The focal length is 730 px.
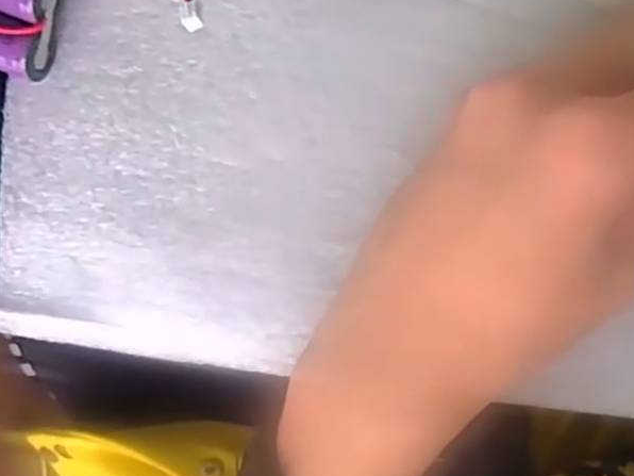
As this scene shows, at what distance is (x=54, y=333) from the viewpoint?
0.272 meters

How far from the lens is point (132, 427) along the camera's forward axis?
578mm

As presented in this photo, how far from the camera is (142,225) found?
0.262 meters

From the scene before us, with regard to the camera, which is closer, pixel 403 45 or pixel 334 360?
pixel 334 360

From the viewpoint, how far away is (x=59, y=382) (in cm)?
56.9

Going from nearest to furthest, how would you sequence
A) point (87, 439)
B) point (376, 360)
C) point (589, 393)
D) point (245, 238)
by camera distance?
point (376, 360), point (589, 393), point (245, 238), point (87, 439)

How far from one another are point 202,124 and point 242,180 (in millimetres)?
23

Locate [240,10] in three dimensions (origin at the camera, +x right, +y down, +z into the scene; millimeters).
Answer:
(-24, -74, 254)

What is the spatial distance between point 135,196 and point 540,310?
14.8cm

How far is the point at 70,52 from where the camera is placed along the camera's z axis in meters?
0.265

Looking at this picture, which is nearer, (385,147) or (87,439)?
(385,147)

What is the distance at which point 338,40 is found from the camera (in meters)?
0.252

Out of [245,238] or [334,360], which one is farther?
[245,238]

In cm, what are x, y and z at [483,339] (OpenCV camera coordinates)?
(4.2, 2.6, 18.0)

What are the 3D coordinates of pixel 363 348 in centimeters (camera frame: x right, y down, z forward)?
(1.3, 3.1, 19.9)

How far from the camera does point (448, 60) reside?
0.817ft

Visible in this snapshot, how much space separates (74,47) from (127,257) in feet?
0.236

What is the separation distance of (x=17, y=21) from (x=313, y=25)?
92 millimetres

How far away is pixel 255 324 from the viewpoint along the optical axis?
0.256 m

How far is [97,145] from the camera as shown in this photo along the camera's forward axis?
0.263 metres

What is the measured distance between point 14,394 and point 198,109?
1.523ft

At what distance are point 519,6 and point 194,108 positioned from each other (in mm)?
113

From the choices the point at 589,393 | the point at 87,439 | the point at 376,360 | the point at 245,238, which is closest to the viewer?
the point at 376,360
